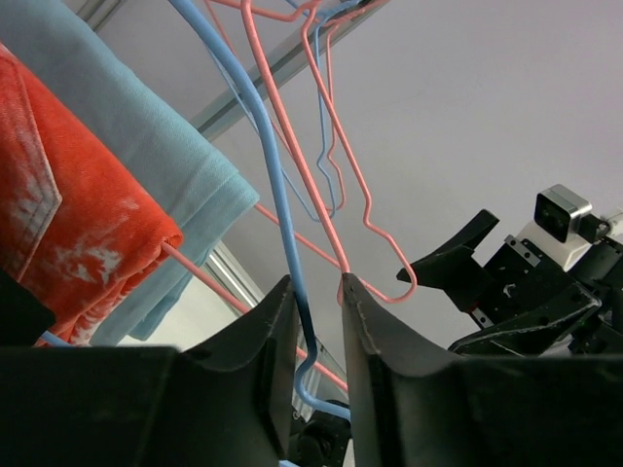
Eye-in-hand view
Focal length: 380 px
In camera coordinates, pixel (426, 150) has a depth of 27 inches.
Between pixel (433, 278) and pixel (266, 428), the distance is 14 inches.
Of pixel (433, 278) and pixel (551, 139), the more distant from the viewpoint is pixel (551, 139).
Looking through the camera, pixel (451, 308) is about 32 inches away.
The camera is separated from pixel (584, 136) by 24 inches.
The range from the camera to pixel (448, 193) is 27 inches.
